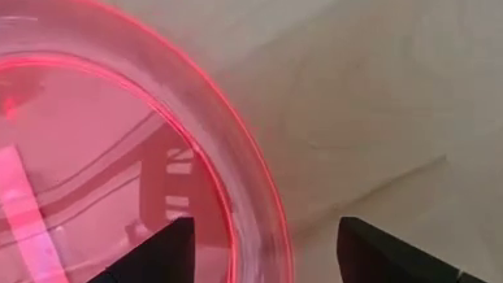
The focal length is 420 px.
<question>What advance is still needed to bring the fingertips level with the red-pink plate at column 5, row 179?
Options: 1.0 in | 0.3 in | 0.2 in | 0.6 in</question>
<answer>1.0 in</answer>
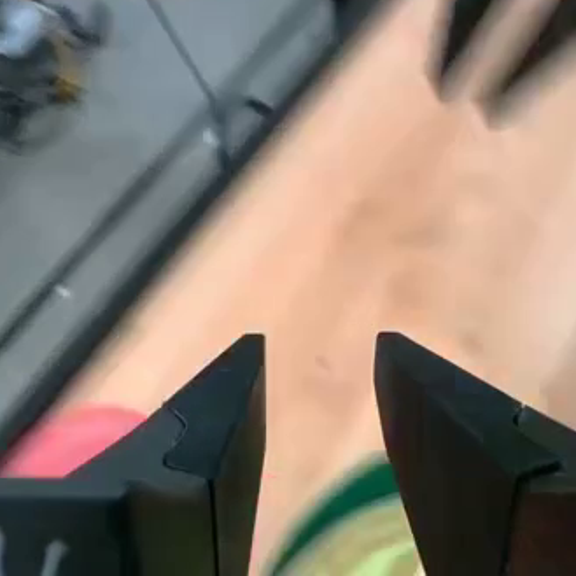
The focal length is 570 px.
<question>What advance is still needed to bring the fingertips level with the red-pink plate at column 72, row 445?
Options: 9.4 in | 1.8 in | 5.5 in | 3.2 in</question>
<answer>9.4 in</answer>
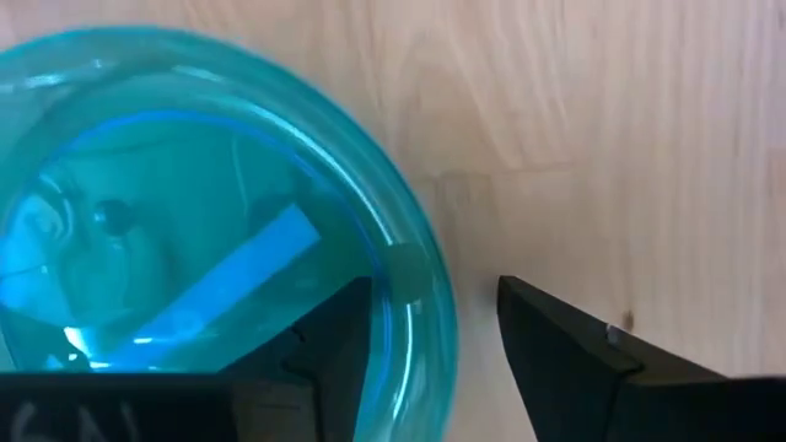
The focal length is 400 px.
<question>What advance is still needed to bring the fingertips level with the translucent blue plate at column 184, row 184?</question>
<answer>0.5 in</answer>
